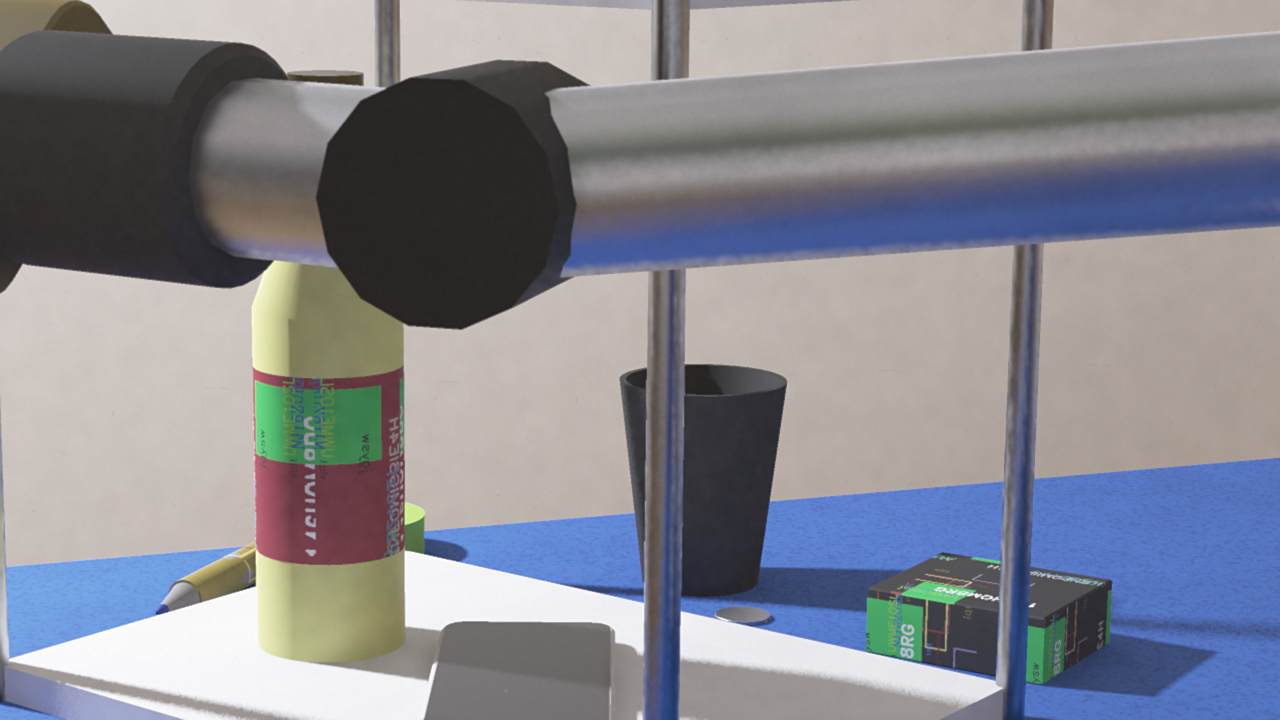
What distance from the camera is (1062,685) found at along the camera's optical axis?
1038 mm

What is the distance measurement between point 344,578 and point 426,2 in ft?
8.455

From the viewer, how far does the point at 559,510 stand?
12.074 ft

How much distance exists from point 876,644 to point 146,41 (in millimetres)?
526

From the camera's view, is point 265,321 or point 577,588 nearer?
point 265,321

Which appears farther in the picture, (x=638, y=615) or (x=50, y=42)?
(x=638, y=615)

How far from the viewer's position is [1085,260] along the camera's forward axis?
376.2 centimetres

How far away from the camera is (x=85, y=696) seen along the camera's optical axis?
973mm

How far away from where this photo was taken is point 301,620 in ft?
3.308

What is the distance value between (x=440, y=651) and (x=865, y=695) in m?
0.167

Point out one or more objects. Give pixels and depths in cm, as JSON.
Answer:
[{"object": "bottle", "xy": [327, 462], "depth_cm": 99.5}, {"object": "coin", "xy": [743, 615], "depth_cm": 112.5}]

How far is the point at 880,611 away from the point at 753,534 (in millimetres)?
107

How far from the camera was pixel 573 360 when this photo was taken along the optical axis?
3.643 metres

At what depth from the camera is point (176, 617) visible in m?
1.070

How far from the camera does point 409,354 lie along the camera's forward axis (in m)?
3.596

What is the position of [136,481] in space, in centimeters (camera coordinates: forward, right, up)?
(355.6, -70.3, -17.0)

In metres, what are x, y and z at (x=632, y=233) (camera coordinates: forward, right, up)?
(0.589, -0.002, 0.029)

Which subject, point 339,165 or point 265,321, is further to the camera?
point 265,321
